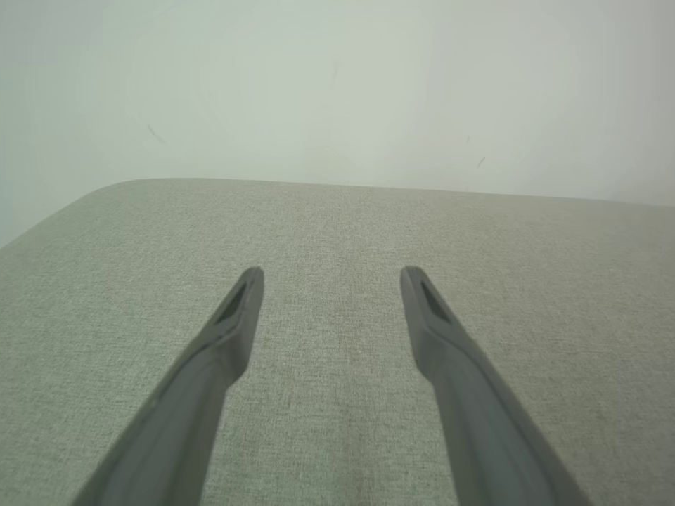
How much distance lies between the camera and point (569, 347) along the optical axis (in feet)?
0.75

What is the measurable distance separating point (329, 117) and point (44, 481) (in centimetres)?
58.7

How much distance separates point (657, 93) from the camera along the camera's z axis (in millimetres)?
573

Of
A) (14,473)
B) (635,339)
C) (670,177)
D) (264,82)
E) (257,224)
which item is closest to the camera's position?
(14,473)

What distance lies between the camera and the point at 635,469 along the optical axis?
16.9 centimetres

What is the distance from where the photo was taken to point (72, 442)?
167mm

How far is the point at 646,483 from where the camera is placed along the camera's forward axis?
0.538 ft

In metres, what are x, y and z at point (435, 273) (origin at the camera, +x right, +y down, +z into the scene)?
(0.083, 0.017, 0.287)

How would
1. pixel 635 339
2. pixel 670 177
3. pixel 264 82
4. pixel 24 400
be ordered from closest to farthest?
pixel 24 400, pixel 635 339, pixel 264 82, pixel 670 177

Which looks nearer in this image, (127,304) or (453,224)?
(127,304)

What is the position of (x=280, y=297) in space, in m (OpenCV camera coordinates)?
(-0.043, 0.034, 0.258)

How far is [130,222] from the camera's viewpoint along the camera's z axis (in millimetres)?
358

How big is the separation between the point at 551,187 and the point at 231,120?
0.61 m

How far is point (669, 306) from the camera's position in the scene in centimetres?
26.9

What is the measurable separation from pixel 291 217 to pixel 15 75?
614mm

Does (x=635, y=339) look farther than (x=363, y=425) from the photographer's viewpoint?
Yes

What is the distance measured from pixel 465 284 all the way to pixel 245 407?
0.19 meters

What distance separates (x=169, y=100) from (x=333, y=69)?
0.950 feet

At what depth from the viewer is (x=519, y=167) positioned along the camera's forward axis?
0.64 m

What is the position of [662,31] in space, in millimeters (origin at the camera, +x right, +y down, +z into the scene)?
(520, -356, 527)

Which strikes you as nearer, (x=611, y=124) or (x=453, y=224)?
(x=453, y=224)

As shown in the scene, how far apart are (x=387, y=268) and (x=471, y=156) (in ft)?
1.45

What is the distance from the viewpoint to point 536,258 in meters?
0.32
